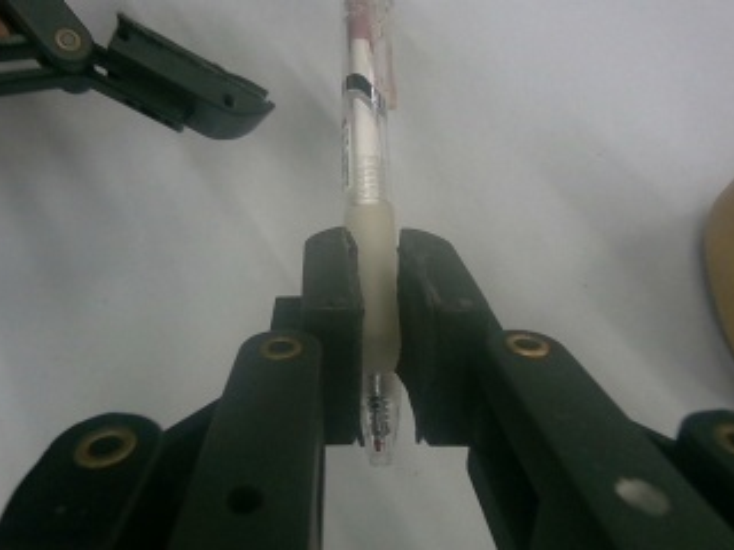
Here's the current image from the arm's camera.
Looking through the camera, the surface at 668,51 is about 20.5 cm away.
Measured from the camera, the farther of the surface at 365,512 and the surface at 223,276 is the surface at 223,276.
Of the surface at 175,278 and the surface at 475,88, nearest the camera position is the surface at 175,278.
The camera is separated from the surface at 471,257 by 16.9 cm.
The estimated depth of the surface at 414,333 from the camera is 8.4 cm.
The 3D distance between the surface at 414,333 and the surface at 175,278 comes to 11.0 cm.
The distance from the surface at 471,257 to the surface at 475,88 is 7.5 cm.
